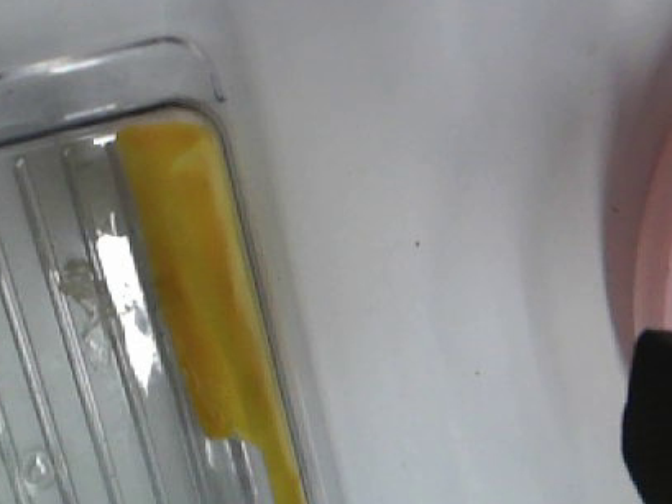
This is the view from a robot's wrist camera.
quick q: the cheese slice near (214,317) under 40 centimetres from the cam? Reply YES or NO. YES.
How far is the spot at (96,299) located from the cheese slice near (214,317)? My estimate is 3.1 centimetres.
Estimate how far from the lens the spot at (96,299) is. Looks like 20.4 centimetres.
